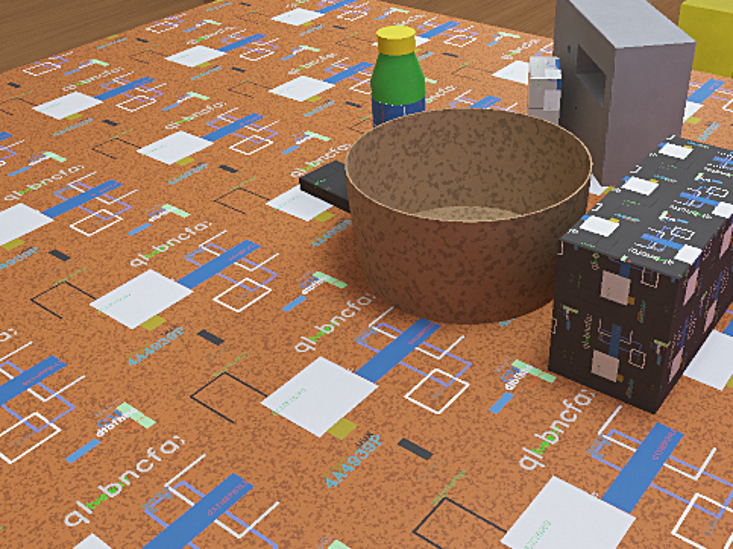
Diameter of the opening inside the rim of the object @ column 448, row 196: 16.4 cm
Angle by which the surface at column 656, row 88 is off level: 90°
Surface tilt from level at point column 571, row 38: 89°
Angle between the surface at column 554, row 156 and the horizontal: 87°
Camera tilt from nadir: 55°
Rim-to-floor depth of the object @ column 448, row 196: 8.1 cm
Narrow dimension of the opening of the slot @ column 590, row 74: 2.7 cm
